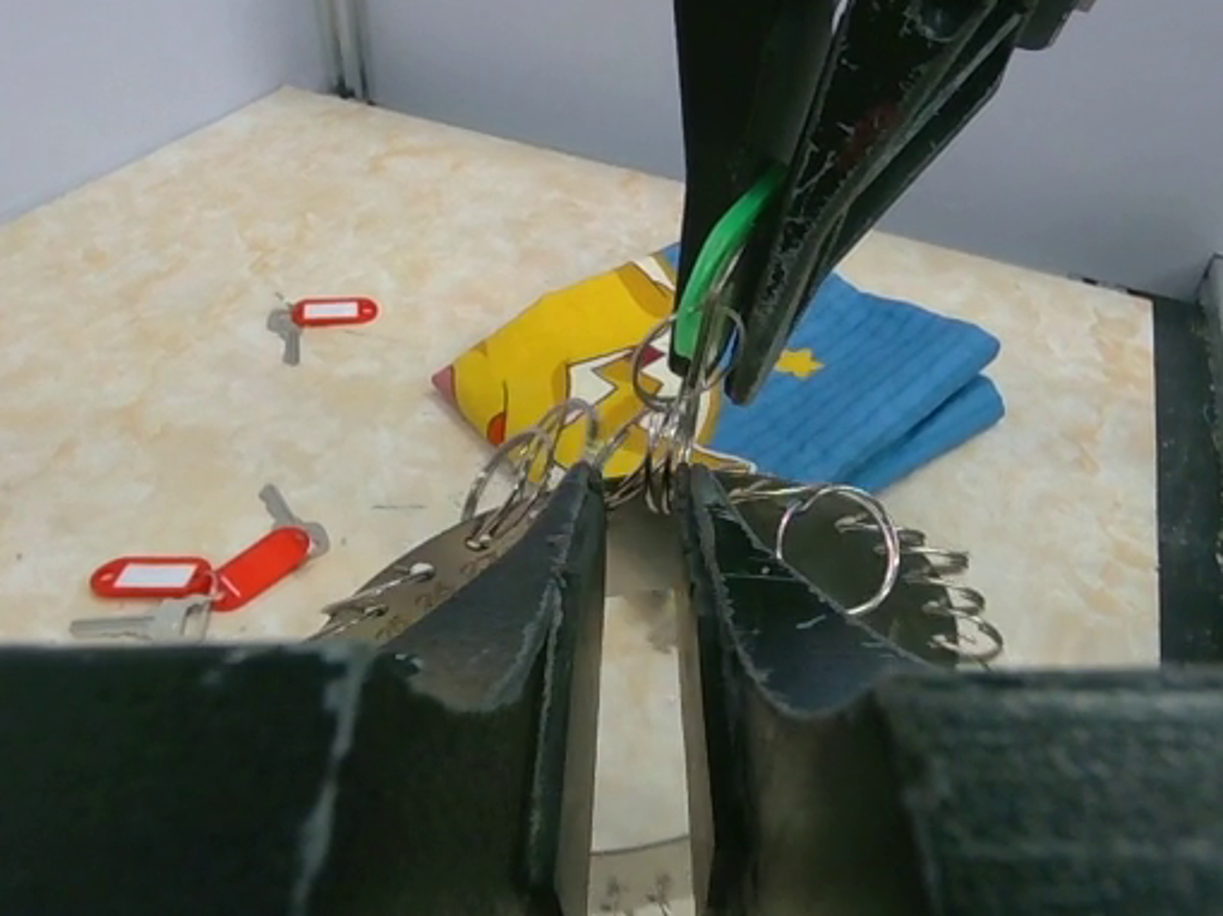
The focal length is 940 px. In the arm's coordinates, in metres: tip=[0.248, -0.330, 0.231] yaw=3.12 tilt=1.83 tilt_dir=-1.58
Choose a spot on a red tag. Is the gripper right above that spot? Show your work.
Red tag: at (279, 552)
Where the gripper would land: below the picture
Offset right in the picture ≈ -0.154 m
Offset up in the picture ≈ 0.169 m
Picture right, in the arm's axes = (cos(yaw), sin(yaw)) = (cos(3.12), sin(3.12)) = (-1.000, 0.022)
Picture up, in the arm's axes = (-sin(yaw), cos(yaw)) = (-0.022, -1.000)
Move = offset right * picture right + offset up * picture up = -0.154 * (-1.000, 0.022) + 0.169 * (-0.022, -1.000) = (0.150, -0.172) m
New position = tip + move = (0.248, -0.330) + (0.150, -0.172) = (0.398, -0.502) m
Distance to move = sqrt(0.150^2 + (-0.172)^2) = 0.228 m
Lined up (within 0.02 m)? 0.228 >= 0.02, so no
